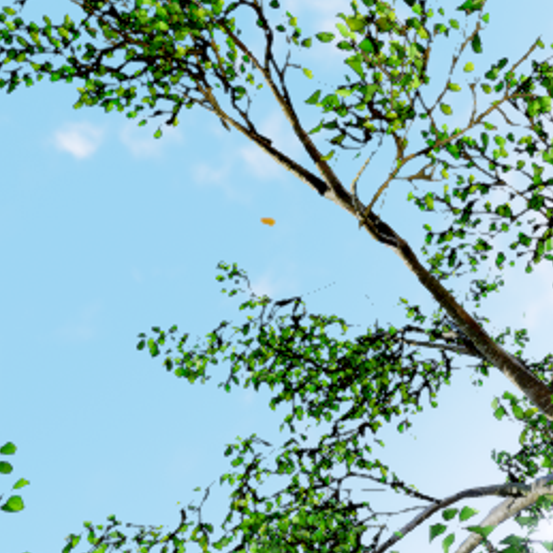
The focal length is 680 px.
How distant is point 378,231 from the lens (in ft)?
25.8

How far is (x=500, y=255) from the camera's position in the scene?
26.8 ft

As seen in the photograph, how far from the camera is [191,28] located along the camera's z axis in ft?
18.3

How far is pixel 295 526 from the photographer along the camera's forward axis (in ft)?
22.5

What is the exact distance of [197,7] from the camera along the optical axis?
20.8 feet

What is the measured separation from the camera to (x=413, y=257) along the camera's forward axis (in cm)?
802

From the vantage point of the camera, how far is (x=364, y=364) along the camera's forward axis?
8.14 meters

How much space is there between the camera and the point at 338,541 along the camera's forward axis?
339 inches
